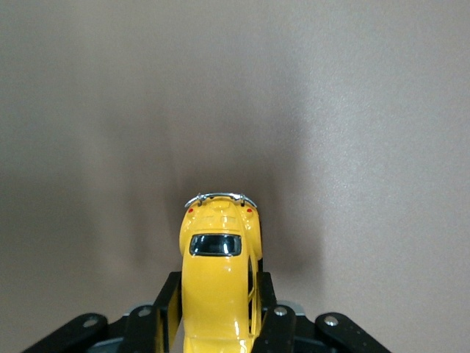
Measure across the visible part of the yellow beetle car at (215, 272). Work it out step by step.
Actual span ≈ 3.9 cm
Edge pixels: (182, 272), (256, 272)
Span in pixels = 256 - 182 = 74 px
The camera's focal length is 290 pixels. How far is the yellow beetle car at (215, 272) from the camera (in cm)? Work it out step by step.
Distance from the camera = focal length × actual span / span in pixels = 290 × 3.9 / 74 = 15.3 cm
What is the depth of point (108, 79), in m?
0.17
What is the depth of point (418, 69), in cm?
15.0
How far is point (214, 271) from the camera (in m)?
0.14
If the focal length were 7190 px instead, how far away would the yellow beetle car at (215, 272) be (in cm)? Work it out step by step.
Distance from the camera = focal length × actual span / span in pixels = 7190 × 3.9 / 74 = 378.9 cm
